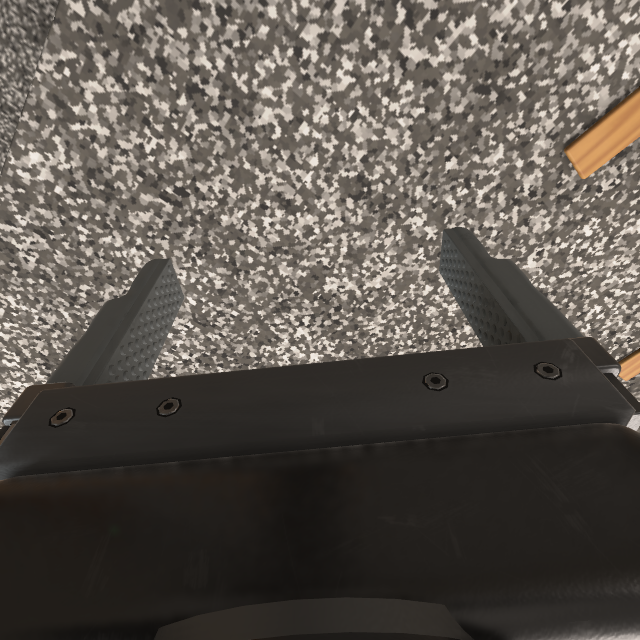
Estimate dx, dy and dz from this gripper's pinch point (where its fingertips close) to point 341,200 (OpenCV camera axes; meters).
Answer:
(0.021, -0.066, 0.125)

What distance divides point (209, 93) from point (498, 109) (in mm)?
189

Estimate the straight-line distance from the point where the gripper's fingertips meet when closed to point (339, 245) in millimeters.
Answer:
152

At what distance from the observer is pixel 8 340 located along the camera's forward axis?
0.353 metres

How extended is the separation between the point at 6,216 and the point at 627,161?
1.497 ft

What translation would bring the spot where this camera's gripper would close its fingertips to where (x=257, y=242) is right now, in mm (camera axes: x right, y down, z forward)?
(-44, -38, 142)

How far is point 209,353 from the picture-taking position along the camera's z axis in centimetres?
37.1

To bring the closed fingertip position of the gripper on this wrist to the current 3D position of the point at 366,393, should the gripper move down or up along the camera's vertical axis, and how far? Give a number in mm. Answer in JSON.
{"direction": "down", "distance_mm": 37}

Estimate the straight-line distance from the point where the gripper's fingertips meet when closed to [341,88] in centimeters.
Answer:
15.0

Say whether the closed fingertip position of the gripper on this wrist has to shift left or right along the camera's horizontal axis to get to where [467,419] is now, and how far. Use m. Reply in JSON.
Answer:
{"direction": "right", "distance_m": 0.030}

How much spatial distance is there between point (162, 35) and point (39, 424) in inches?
9.62

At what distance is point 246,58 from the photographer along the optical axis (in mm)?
233

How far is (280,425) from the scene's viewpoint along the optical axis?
0.220 feet

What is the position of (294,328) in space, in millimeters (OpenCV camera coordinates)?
(-24, 8, 356)

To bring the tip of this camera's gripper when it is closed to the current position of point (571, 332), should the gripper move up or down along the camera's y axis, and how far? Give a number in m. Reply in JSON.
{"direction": "down", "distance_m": 0.027}

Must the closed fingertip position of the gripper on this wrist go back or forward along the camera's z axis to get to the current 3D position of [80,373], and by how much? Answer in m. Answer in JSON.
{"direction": "back", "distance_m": 0.060}

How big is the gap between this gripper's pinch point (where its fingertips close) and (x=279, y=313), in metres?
0.187

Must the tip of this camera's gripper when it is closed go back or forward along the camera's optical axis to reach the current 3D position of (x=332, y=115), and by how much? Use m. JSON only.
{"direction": "forward", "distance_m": 0.091}

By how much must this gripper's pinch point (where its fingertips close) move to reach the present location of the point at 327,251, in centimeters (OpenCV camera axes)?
(1.1, -3.2, 14.9)

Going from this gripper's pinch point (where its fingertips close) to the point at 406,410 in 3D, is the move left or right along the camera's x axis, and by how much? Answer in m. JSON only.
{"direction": "right", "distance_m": 0.020}
